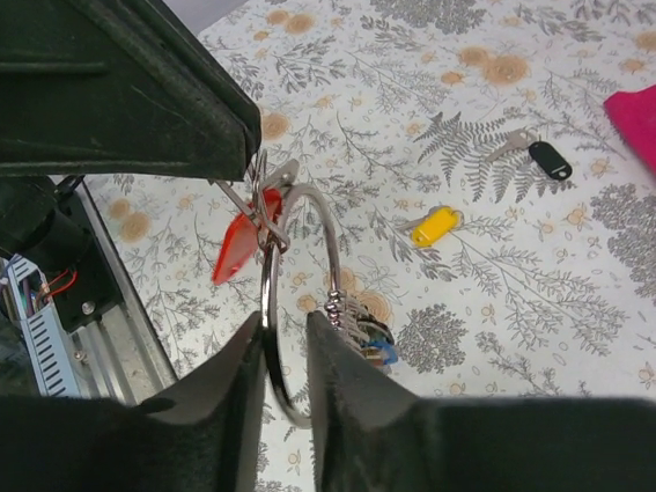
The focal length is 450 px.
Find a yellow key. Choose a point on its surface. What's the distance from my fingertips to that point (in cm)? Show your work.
Where the fingertips would meet: at (287, 320), depth ~ 14.9 cm
Yellow key: at (443, 220), depth ~ 42.4 cm
Ahead = object depth - fingertip depth = 42.4 - 14.9 = 27.5 cm
Right of the fingertips ~ 14.5 cm
Down from the fingertips ~ -5.9 cm
Total distance = sqrt(ahead**2 + right**2 + down**2) = sqrt(27.5**2 + 14.5**2 + (-5.9)**2) = 31.6 cm
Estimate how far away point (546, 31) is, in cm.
49.9
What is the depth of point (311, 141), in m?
0.515
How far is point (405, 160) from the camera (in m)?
0.471
